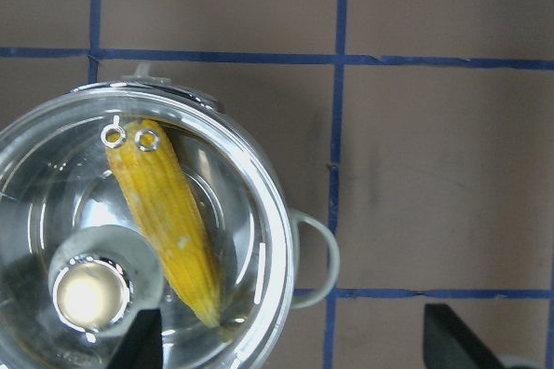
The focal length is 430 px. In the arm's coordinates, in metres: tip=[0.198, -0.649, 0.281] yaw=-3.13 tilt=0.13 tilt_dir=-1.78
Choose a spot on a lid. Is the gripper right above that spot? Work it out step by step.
Lid: at (64, 252)
Where the gripper would land: (270, 242)
Error right in the picture ≈ -0.126 m
Error up in the picture ≈ 0.006 m (measured in the arm's xy plane; from this camera angle, the point appears below the landing spot)
Picture right, in the arm's axes = (cos(yaw), sin(yaw)) = (cos(-3.13), sin(-3.13)) = (-1.000, -0.012)
Picture up, in the arm's axes = (-sin(yaw), cos(yaw)) = (0.012, -1.000)
Move = error right × picture right + error up × picture up = -0.126 × (-1.000, -0.012) + 0.006 × (0.012, -1.000) = (0.126, -0.004) m
Goal = tip + move = (0.198, -0.649) + (0.126, -0.004) = (0.324, -0.653) m
Length of the move = √(0.126² + (-0.004)²) = 0.126 m
Lined up (within 0.02 m)? 0.126 ≥ 0.02, so no
